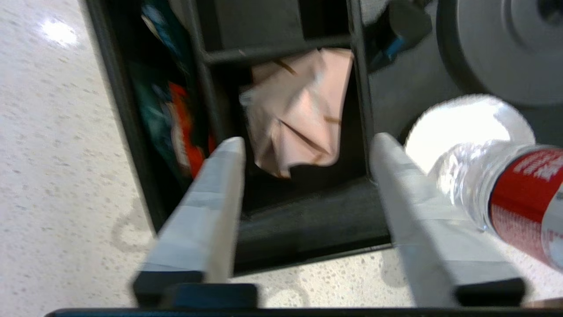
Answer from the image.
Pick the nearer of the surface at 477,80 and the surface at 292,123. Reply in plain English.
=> The surface at 292,123 is nearer the lens.
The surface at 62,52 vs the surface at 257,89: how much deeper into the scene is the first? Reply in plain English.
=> That's about 2.7 cm.
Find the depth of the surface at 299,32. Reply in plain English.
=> Approximately 19.5 cm.
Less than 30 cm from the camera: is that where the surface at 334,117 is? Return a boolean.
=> True
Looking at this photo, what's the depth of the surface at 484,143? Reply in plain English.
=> Maybe 20.3 cm.
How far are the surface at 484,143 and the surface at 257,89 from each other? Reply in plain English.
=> Straight line: 16.7 cm.
